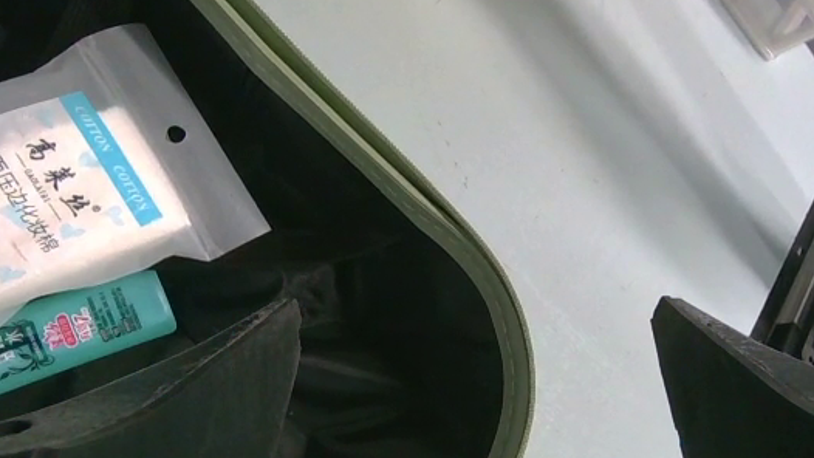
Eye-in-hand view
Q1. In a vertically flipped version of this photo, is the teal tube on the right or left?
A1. left

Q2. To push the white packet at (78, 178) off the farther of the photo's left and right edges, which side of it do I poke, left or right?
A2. left

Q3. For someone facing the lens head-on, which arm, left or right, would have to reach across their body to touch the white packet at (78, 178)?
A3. left

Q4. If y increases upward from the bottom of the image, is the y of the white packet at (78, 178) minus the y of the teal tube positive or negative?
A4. positive

